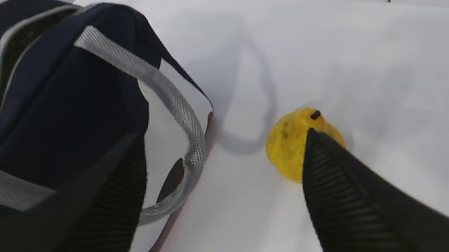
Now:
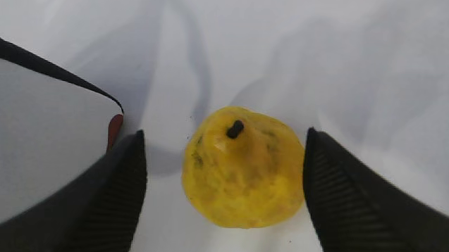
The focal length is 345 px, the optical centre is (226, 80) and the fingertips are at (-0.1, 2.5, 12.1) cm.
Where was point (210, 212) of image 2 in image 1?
[286, 166]
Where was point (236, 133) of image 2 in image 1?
[316, 117]
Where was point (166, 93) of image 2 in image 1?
[244, 103]
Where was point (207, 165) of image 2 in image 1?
[291, 137]
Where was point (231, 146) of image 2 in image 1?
[312, 124]
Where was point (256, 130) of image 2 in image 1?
[323, 120]
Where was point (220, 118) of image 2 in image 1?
[305, 109]
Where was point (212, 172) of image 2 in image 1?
[294, 141]
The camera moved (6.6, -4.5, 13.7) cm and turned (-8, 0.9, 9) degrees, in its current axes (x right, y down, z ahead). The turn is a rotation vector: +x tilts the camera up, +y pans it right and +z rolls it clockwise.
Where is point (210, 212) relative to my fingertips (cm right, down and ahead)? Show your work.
In image 1: (286, 166)
Lens distortion: small
Corrected for the turn = (286, 166) rotated by (8, -0.9, -9) degrees = (288, 107)
Shift in y = 107 - 212 = -105 px
Pixels from centre = 107 - 80 = 27 px
Depth = (focal length * move down - pixels from centre * move ahead) / shift = (345 * (-4.5) - 27 * 13.7) / (-105) = (-1552.5 - 369.9) / (-105) = -1922.4 / (-105) = 18.3 cm
Right of the camera = (x - centre x) * depth / focal length = (210 - 226) * 18.3 / 345 = -0.8 cm
Down from the camera = (y - centre y) * depth / focal length = (212 - 80) * 18.3 / 345 = 7.0 cm
Offset = (right, down, depth) - fingertips = (-0.8, 7.0, 18.3) - (-0.1, 2.5, 12.1) = (-0.7, 4.5, 6.2) cm
Between the fingers? no
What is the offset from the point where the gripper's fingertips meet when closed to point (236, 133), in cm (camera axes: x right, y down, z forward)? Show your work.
In image 1: (316, 117)
Lens distortion: small
Corrected for the turn = (316, 117) rotated by (8, -0.9, -9) degrees = (311, 55)
Shift in y = 55 - 133 = -78 px
Pixels from centre = 55 - 80 = -25 px
Depth = (focal length * move down - pixels from centre * move ahead) / shift = (345 * (-4.5) - (-25) * 13.7) / (-78) = (-1552.5 - (-342.5)) / (-78) = -1210 / (-78) = 15.5 cm
Right of the camera = (x - centre x) * depth / focal length = (236 - 226) * 15.5 / 345 = 0.4 cm
Down from the camera = (y - centre y) * depth / focal length = (133 - 80) * 15.5 / 345 = 2.4 cm
Offset = (right, down, depth) - fingertips = (0.4, 2.4, 15.5) - (-0.1, 2.5, 12.1) = (0.5, -0.1, 3.4) cm
Between the fingers? no
